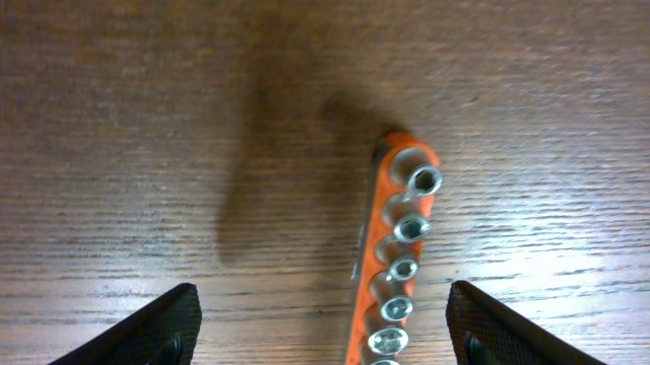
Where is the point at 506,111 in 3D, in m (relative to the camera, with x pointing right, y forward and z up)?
(0.051, 0.094, 0.021)

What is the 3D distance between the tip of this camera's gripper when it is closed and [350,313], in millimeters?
26

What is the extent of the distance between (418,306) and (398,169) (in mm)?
62

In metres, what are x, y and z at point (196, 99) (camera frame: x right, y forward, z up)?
(-0.035, 0.088, 0.022)

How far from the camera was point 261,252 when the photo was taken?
0.107m

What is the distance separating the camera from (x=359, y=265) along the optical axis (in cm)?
10.8

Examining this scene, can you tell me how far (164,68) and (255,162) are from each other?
0.034 meters

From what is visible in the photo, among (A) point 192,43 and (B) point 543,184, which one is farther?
(B) point 543,184

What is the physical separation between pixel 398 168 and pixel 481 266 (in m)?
0.057

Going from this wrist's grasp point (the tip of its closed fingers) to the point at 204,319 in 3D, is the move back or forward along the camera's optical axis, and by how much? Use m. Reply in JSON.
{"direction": "forward", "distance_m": 0.021}

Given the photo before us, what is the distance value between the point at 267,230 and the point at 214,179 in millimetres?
23

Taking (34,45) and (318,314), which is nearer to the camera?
(34,45)

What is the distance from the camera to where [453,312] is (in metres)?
0.092

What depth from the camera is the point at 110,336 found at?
6.4 cm

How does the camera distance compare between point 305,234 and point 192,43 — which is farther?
point 305,234

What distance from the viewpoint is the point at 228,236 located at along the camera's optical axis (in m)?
0.104

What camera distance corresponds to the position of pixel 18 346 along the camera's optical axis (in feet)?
0.380

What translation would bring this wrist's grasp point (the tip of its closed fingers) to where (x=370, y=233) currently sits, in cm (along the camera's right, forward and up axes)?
(1.3, -0.2, 1.9)

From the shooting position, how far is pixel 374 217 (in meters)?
0.091

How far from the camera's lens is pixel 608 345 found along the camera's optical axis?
5.20 inches

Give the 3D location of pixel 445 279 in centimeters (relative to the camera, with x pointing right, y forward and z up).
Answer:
(4.2, 11.5, -3.4)

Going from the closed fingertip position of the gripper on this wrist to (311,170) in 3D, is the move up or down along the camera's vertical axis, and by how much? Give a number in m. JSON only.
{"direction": "up", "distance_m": 0.037}

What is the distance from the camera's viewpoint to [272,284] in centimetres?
11.2

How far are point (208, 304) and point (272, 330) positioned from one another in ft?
0.081

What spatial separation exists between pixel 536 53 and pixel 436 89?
0.028m
